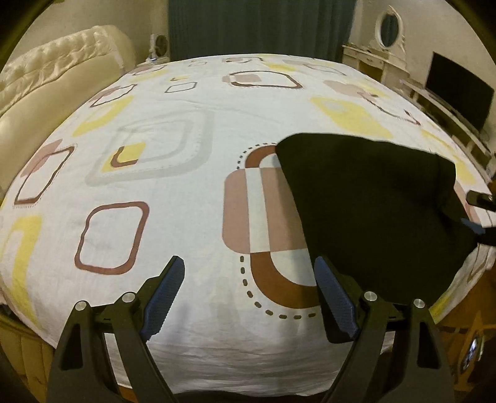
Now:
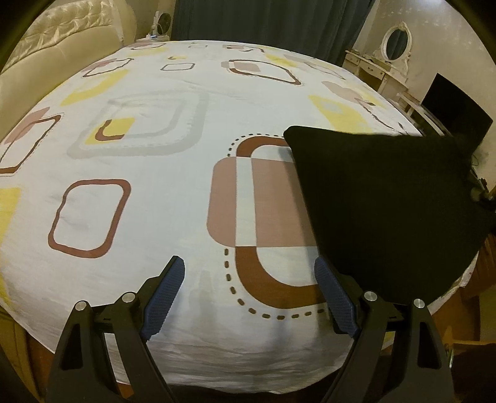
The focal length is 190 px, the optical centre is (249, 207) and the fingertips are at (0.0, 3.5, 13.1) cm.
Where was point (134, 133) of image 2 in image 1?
[146, 157]
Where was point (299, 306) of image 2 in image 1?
[315, 305]
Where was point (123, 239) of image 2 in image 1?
[144, 255]
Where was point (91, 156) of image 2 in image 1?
[108, 182]
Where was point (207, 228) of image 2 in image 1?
[223, 238]
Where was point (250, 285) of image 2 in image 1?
[266, 288]
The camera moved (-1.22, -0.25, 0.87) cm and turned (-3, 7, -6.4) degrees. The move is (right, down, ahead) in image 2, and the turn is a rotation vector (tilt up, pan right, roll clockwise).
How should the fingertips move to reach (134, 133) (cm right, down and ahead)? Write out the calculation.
Same point in image 1: (146, 157)
Lens distortion: too large to triangulate
Estimated depth ≈ 23.1 cm
Right of the camera ≈ -17.2 cm
Down from the camera ≈ -11.0 cm
Offset = (right, down, depth) - fingertips = (-17.2, -11.0, 23.1) - (0.0, 3.5, 13.1) = (-17.2, -14.5, 10.0) cm
Would closing now pinch that exact spot? no
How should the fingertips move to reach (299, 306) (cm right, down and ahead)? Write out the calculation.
Same point in image 1: (315, 305)
Lens distortion: large, but it mostly cancels out here
With the camera's turn undone = (315, 305) rotated by (3, -7, 6.4) degrees = (279, 295)
Shift in x = 279 - 299 = -20 px
Pixels from centre = 279 - 249 = 30 px
Depth = (focal length · move right - pixels from centre · move ahead) / shift = (190 · (-1.22) - 30 · 0.87) / (-20) = (-231.8 - 26.1) / (-20) = -257.9 / (-20) = 12.9 cm
Right of the camera ≈ 3.8 cm
Down from the camera ≈ 7.7 cm
Offset = (right, down, depth) - fingertips = (3.8, 7.7, 12.9) - (0.0, 3.5, 13.1) = (3.8, 4.2, -0.2) cm
Would closing now pinch that exact spot? no
